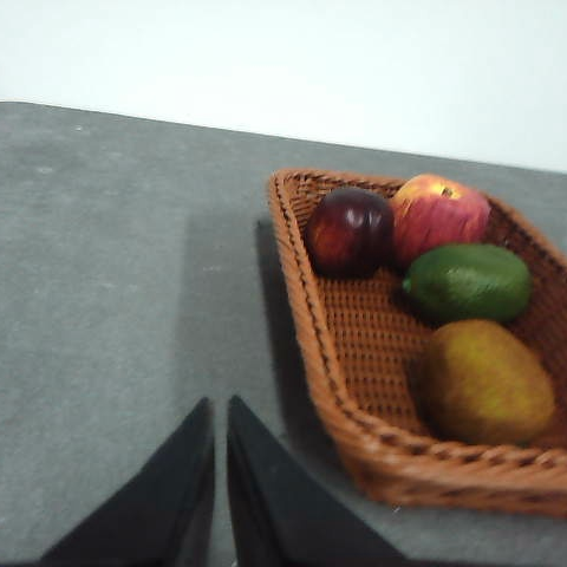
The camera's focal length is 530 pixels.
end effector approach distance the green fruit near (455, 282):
21.5 cm
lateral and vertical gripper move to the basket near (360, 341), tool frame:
right 8.8 cm; down 8.4 cm
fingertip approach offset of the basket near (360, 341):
20.4 cm
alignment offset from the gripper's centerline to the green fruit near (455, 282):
right 14.7 cm; down 4.8 cm
